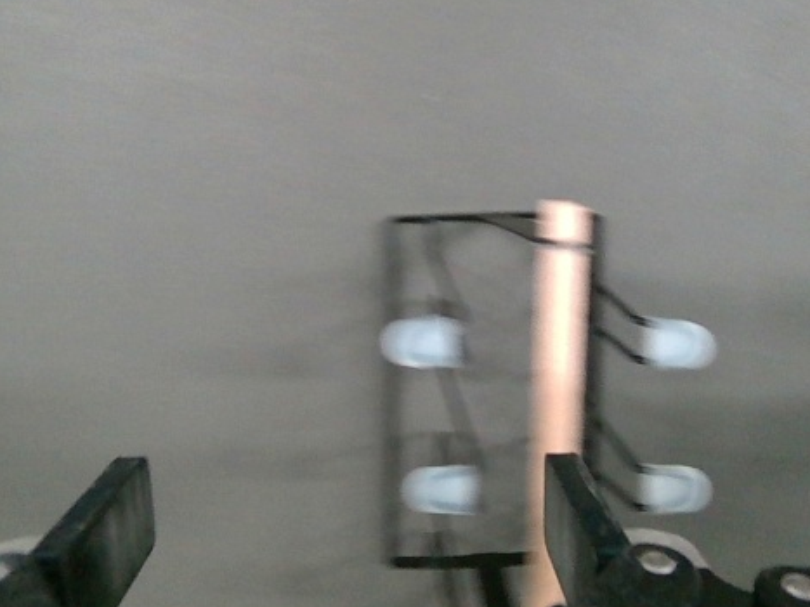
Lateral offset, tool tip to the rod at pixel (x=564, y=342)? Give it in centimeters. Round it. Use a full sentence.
Measured left/right from the fingertips, the rod at pixel (x=564, y=342) sits 8 centimeters to the right.
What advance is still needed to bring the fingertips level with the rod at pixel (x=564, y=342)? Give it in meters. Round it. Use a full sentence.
In the pointing direction, the distance still to close between the jaws and the rod at pixel (x=564, y=342) is 0.10 meters.
